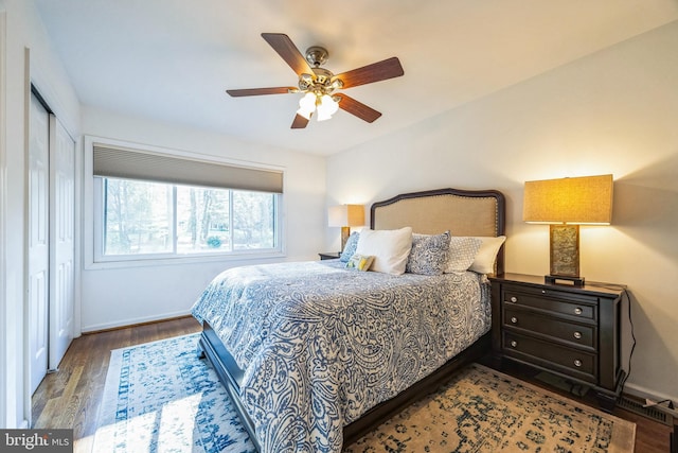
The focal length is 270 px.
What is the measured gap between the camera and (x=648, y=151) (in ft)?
6.20

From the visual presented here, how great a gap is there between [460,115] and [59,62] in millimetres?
3607

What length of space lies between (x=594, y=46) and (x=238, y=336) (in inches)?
126

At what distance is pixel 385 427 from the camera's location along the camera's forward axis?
5.37 ft

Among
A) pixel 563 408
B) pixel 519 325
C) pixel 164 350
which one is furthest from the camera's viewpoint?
pixel 164 350

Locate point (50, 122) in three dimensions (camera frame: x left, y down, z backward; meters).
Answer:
(2.35, -0.85, -2.23)

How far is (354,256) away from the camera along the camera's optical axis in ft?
8.93

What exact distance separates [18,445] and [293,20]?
8.82 ft

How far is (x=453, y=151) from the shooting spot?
9.93 feet

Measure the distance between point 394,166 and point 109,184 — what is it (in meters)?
3.50

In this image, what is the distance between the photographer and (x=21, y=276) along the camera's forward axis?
1.52 meters

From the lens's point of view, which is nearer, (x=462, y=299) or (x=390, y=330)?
(x=390, y=330)

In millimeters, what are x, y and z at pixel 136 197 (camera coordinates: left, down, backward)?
(2500, -352, -3367)

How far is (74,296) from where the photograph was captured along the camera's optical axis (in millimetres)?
2898

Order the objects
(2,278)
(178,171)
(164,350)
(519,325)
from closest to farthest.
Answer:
1. (2,278)
2. (519,325)
3. (164,350)
4. (178,171)

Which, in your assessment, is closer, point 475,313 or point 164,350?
point 475,313

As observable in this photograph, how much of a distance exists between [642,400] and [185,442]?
9.67ft

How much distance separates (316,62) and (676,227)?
268 cm

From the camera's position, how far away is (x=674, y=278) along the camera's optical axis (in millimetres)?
1796

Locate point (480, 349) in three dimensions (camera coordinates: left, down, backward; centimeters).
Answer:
(-118, 103, -229)

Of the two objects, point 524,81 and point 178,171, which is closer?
point 524,81

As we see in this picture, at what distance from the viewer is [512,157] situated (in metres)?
2.58

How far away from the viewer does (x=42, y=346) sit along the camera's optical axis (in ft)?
7.00
